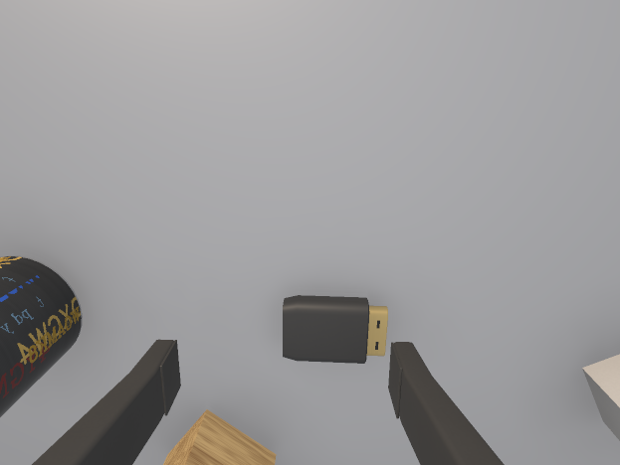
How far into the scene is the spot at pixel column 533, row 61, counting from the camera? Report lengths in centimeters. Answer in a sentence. The distance from the camera to the spot at pixel column 533, row 61 is 15.9 cm.
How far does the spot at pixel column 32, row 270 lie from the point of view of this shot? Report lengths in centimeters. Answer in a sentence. The spot at pixel column 32, row 270 appears at a camera distance of 17.9 cm.
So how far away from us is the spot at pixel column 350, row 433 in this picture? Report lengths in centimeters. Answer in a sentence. Looking through the camera, the spot at pixel column 350, row 433 is about 21.4 cm away.
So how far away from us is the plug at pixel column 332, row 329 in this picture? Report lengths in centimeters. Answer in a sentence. From the look of it, the plug at pixel column 332, row 329 is 18.2 cm from the camera.
